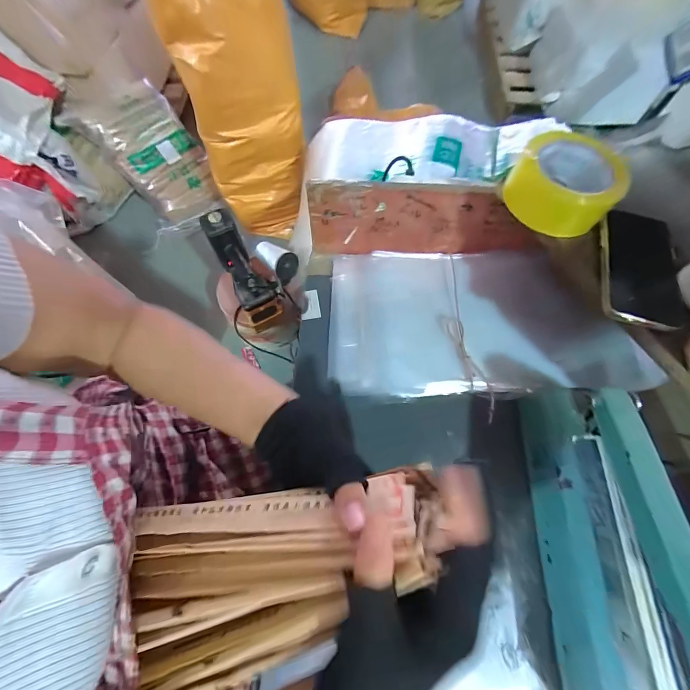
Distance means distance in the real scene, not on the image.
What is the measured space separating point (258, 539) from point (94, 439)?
5.03 inches

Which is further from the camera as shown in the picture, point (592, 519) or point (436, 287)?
point (436, 287)

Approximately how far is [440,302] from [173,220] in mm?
1092

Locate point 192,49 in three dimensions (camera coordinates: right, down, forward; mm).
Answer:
(-325, -630, 696)

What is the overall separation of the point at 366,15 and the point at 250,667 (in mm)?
2414

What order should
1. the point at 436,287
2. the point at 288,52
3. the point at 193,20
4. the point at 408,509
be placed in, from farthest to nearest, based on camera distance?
the point at 288,52 > the point at 193,20 > the point at 436,287 > the point at 408,509

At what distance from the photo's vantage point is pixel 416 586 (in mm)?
183

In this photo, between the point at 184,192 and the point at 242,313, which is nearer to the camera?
the point at 242,313

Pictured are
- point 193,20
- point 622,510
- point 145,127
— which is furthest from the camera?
point 145,127

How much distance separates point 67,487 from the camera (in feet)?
0.632

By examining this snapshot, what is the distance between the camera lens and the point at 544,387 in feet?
1.306

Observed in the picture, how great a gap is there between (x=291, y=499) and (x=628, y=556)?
0.301 meters

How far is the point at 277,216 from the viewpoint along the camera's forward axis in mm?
1132

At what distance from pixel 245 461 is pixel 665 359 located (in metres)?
0.477

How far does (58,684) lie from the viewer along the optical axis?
0.181 meters

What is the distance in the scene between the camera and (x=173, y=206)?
1.148m

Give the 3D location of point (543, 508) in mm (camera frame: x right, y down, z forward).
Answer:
(216, 177, 355)

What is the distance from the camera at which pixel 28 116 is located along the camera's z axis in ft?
3.050

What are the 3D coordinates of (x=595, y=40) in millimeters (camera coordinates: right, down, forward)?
(872, -1061, 1140)

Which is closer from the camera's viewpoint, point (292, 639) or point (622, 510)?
point (292, 639)

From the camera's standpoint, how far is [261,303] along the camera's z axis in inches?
29.62

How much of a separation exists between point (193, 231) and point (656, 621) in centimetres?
131.7

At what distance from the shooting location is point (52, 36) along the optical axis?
990mm
